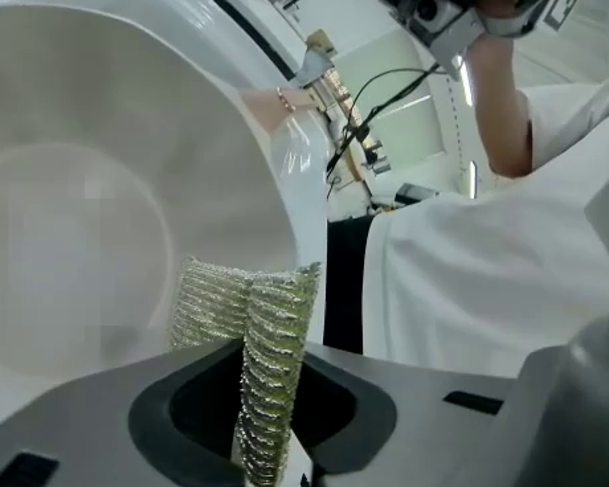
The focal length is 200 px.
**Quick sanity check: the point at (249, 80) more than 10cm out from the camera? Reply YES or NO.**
YES.

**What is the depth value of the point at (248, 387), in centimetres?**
8.4

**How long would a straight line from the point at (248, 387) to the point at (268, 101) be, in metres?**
0.232

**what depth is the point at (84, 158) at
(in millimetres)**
91

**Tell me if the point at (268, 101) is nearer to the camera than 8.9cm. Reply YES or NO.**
NO.

